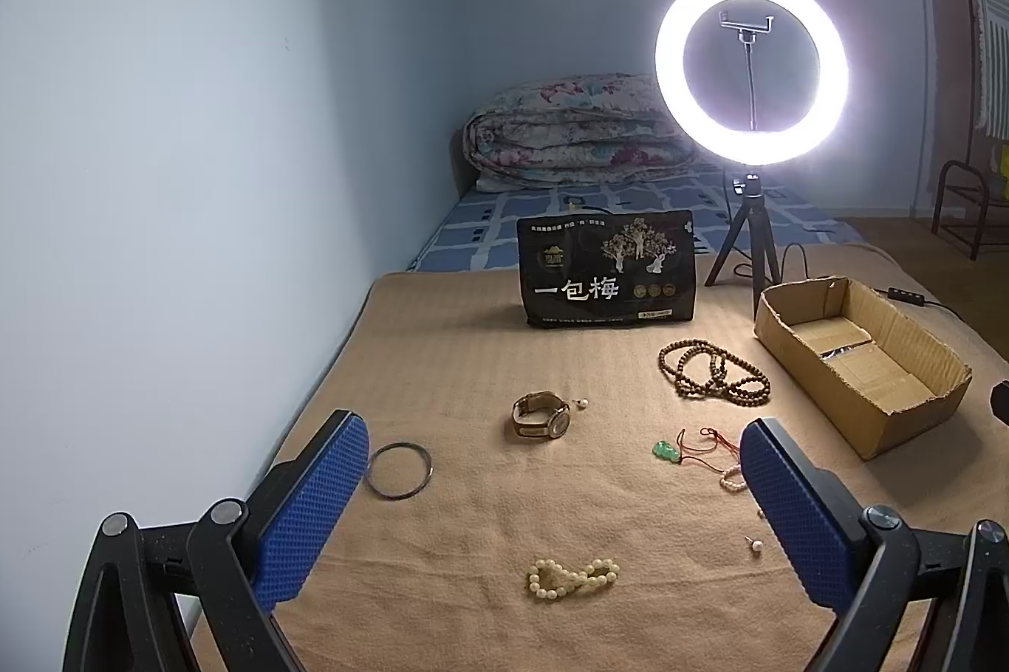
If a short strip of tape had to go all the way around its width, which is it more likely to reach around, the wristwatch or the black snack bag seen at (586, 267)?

the wristwatch

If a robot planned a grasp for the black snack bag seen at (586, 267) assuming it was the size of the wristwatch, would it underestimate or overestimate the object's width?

underestimate

